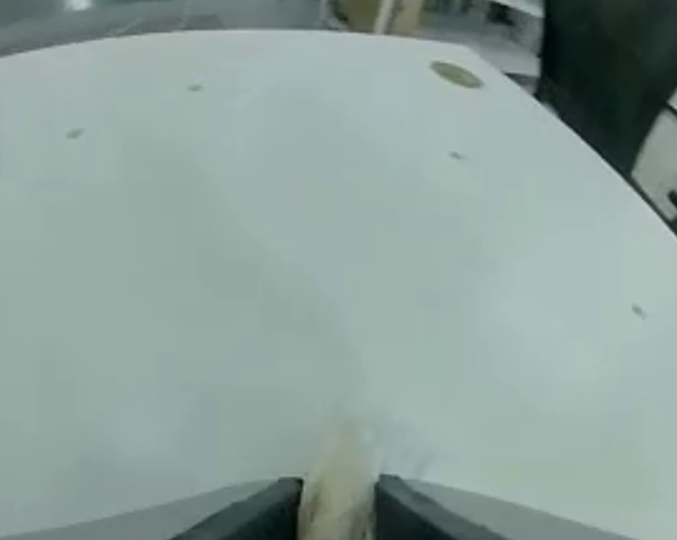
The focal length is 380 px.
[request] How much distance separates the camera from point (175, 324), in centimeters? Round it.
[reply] 14 cm from the camera.
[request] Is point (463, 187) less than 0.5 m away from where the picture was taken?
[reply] Yes
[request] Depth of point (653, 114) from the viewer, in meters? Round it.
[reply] I'd estimate 0.59 m.
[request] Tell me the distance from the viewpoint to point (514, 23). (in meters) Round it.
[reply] I'd estimate 2.97 m.
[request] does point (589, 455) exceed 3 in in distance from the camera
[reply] Yes
